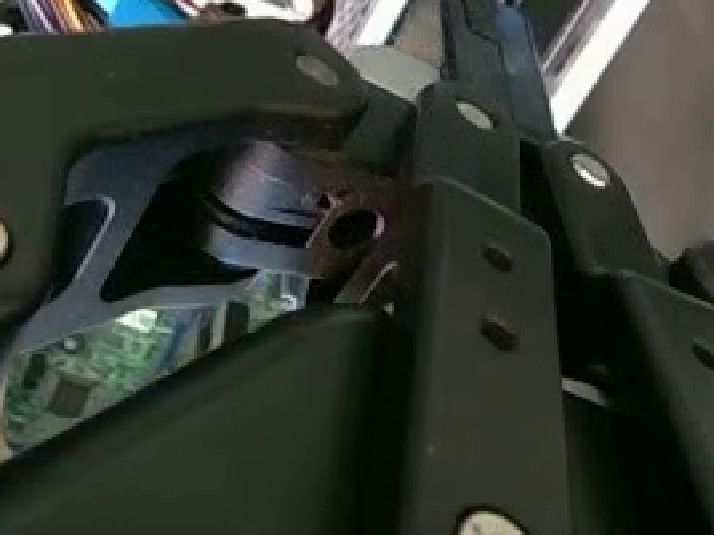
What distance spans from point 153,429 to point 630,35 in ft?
0.945

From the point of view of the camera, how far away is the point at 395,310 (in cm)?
9.2

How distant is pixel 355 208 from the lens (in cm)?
11.6

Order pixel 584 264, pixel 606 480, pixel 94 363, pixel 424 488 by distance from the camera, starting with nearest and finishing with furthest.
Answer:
1. pixel 424 488
2. pixel 606 480
3. pixel 584 264
4. pixel 94 363

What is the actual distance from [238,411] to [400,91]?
64 mm

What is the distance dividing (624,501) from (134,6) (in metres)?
0.114

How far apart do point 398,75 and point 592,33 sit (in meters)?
0.072

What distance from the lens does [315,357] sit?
0.087 metres

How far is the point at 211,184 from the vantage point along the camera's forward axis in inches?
4.42

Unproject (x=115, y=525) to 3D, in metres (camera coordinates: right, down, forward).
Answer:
(-0.015, 0.016, 0.068)

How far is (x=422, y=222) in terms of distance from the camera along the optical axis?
3.89 inches

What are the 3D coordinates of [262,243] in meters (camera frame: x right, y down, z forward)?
(-0.010, -0.003, 0.116)

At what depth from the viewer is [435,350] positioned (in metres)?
0.082

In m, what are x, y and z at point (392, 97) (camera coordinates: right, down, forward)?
(0.004, -0.021, 0.128)

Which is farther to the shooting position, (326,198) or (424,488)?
(326,198)

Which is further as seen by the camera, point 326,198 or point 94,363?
point 94,363

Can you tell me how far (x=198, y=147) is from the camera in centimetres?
10.3

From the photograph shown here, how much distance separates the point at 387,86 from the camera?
0.430 feet

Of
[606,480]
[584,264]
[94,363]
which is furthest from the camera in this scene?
[94,363]

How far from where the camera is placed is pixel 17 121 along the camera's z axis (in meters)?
0.087

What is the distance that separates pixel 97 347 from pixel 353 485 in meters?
0.373

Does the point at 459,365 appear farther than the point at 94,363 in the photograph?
No

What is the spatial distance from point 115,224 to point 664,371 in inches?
2.06
